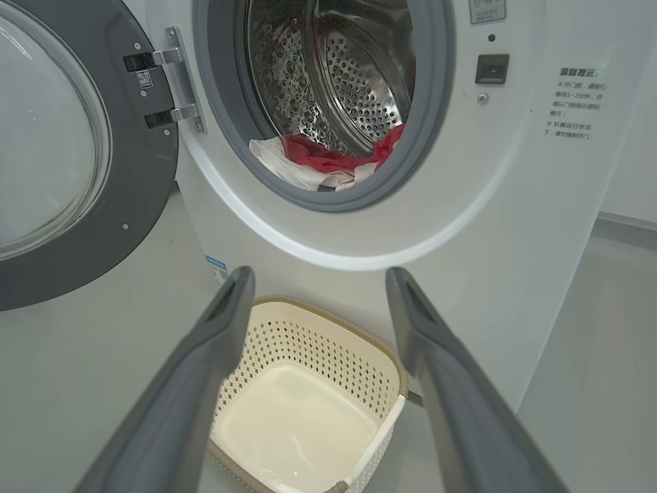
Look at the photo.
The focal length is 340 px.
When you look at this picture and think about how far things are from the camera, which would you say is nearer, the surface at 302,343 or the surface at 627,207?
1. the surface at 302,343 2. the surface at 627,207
1.
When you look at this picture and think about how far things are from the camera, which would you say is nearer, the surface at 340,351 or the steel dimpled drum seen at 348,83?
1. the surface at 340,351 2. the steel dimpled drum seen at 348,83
1.
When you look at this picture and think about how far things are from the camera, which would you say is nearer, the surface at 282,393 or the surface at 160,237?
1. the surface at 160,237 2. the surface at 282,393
2.
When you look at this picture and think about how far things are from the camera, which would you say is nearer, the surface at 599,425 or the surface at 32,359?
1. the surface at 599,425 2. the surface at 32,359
1.
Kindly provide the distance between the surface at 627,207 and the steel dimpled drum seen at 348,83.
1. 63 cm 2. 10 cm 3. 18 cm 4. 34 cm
1.
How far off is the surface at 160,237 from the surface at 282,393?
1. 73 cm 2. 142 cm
1.
